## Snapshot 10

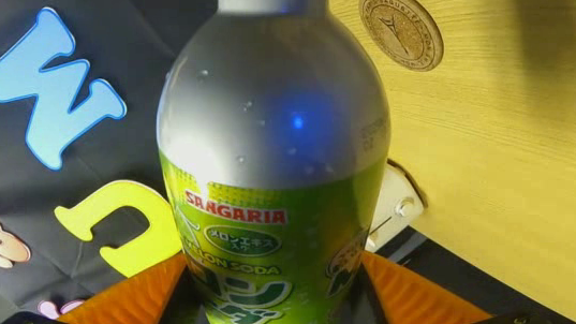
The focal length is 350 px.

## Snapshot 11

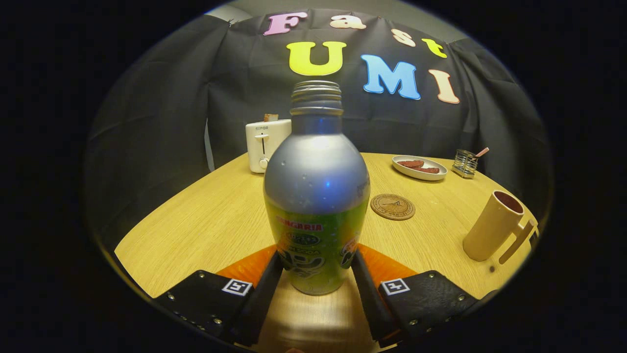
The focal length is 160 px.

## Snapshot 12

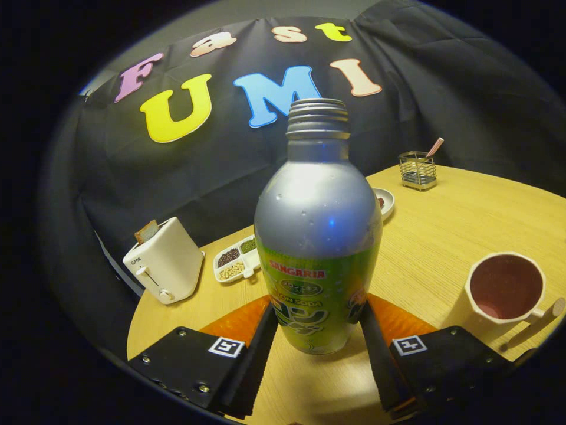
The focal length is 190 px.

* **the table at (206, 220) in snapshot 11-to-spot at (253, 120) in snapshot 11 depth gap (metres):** 0.446
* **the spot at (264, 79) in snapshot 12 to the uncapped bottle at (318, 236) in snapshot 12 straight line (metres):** 0.831
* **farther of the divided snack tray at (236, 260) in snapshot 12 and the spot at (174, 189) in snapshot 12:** spot at (174, 189) in snapshot 12
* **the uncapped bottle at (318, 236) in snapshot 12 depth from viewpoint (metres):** 0.069
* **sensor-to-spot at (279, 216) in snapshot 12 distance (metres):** 0.075
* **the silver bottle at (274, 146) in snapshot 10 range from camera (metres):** 0.072
